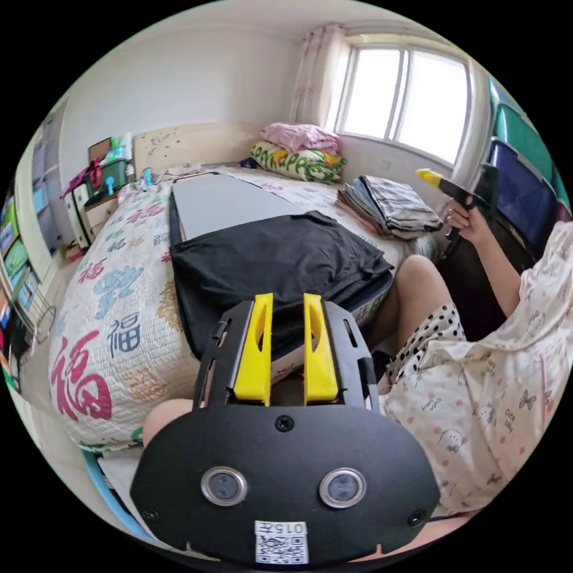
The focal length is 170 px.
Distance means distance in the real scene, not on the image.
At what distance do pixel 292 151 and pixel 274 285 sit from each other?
2.021 metres

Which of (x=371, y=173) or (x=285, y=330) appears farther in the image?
(x=371, y=173)

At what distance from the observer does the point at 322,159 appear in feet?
5.305

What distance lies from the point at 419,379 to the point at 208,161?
3.282 m

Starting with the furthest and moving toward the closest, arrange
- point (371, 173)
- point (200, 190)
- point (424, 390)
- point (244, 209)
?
point (371, 173), point (200, 190), point (244, 209), point (424, 390)

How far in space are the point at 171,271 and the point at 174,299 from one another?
0.132 meters

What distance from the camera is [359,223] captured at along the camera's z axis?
0.905m

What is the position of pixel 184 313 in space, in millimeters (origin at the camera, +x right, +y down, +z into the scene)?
(-243, 49, 350)

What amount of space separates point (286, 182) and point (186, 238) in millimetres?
1336

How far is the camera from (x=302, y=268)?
49.2cm

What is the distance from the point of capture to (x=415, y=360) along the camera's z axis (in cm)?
40.4

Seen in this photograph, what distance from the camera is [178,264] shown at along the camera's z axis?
44.6cm

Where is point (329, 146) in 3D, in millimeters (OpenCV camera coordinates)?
(525, -1846, 1609)

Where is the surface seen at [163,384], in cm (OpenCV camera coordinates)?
(-28.2, 20.8, 28.3)

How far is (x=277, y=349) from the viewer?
32.7 centimetres

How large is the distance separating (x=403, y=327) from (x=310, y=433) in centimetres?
75.2

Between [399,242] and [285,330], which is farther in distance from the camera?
[399,242]

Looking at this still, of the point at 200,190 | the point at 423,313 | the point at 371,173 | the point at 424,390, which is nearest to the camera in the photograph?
the point at 424,390

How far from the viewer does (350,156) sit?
167.5 centimetres

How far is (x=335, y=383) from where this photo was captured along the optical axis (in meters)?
0.064

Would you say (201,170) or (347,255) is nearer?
(347,255)

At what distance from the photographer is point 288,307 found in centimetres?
36.5

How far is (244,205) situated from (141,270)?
1.998 ft
